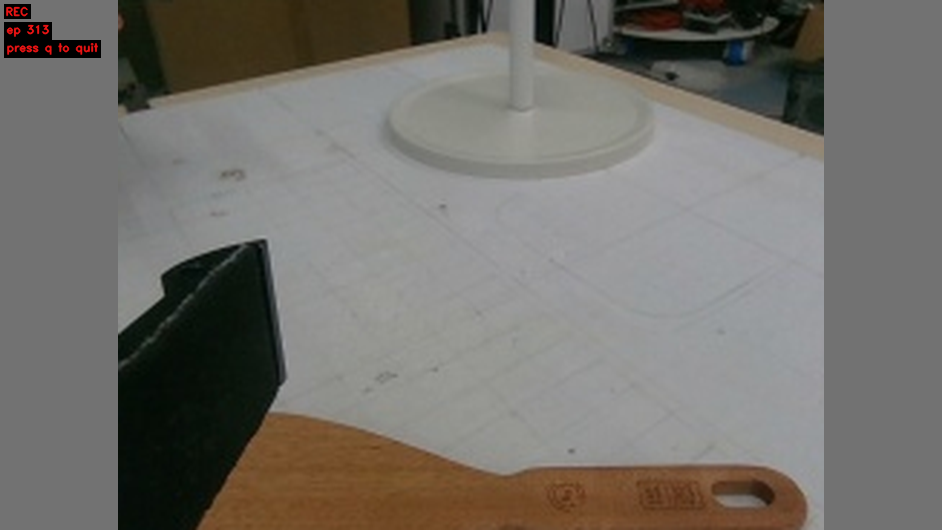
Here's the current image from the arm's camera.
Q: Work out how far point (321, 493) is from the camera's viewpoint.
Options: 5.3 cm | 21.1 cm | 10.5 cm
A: 21.1 cm
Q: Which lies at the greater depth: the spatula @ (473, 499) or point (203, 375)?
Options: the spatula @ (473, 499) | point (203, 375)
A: the spatula @ (473, 499)
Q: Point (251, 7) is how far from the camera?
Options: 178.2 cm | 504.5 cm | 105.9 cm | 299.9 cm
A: 178.2 cm
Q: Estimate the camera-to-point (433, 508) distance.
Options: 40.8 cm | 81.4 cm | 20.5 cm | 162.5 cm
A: 20.5 cm
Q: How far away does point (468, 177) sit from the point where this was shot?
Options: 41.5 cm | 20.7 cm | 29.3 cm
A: 41.5 cm
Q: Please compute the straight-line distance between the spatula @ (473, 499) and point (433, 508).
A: 1.3 cm
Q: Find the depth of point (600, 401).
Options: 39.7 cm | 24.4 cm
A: 24.4 cm
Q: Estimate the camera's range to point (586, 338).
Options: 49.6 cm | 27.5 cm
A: 27.5 cm
